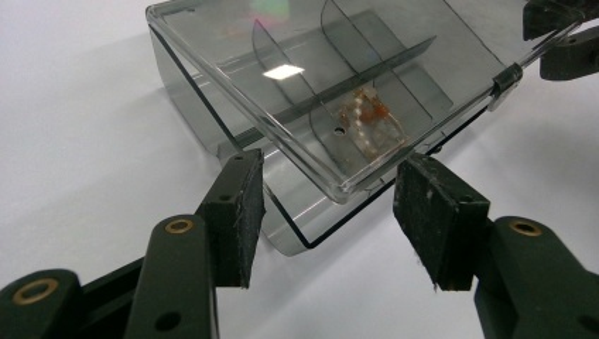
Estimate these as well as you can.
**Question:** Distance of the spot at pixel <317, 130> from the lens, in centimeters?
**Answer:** 18.0 cm

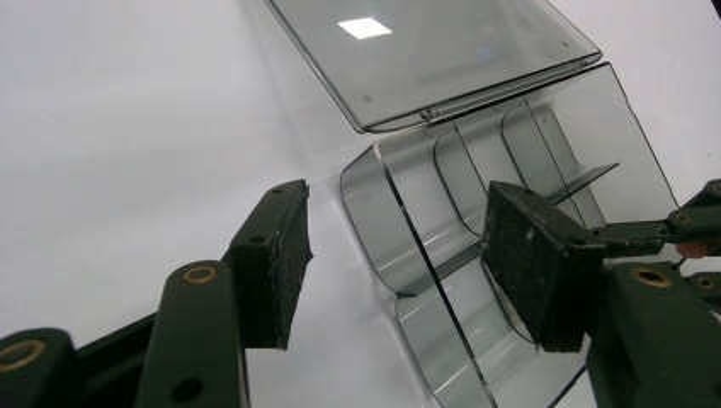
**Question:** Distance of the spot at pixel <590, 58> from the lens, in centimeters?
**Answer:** 21.6 cm

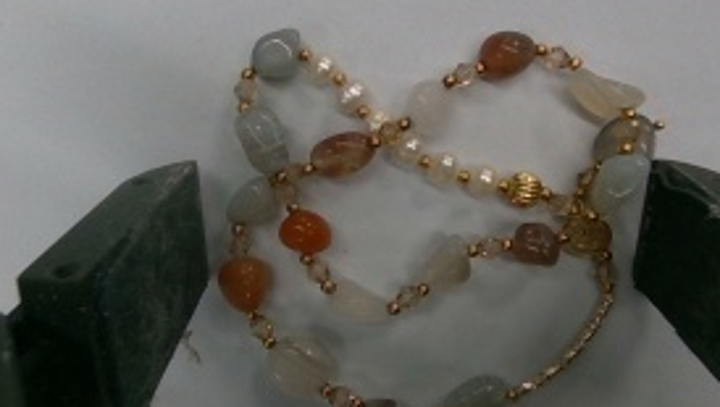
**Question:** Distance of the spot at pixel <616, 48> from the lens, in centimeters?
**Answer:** 9.6 cm

